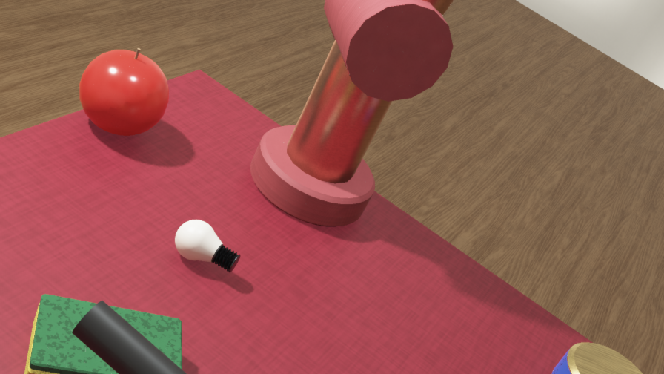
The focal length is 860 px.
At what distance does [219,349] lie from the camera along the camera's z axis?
2.019 ft

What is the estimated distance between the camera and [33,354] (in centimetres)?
51.1

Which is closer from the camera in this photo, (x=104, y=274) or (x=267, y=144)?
(x=104, y=274)

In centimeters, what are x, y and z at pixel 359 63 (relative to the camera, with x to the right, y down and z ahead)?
(2.3, -10.1, 69.9)

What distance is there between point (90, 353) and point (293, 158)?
0.312 metres

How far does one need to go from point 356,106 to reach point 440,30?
100 mm

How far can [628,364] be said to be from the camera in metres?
0.749

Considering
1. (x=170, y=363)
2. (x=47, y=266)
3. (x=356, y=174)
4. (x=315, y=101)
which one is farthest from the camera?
(x=356, y=174)

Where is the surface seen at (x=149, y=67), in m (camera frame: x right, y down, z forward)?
(-0.159, -0.104, 0.749)

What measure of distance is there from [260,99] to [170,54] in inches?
12.96

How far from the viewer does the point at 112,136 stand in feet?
2.522

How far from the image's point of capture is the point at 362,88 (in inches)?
28.13

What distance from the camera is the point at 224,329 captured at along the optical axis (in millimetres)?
633

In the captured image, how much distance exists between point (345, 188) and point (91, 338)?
39.9 cm

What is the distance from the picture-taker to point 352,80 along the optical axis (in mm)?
708

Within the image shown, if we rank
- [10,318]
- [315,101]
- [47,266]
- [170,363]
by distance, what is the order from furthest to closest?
[315,101]
[47,266]
[10,318]
[170,363]

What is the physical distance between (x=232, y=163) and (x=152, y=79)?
117mm

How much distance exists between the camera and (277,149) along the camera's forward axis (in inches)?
31.38

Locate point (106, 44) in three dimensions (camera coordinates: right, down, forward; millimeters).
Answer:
(-709, -446, 2693)

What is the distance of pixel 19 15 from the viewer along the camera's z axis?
8.605ft

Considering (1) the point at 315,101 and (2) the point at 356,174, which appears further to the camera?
(2) the point at 356,174

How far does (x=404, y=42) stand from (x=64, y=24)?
221.8 cm
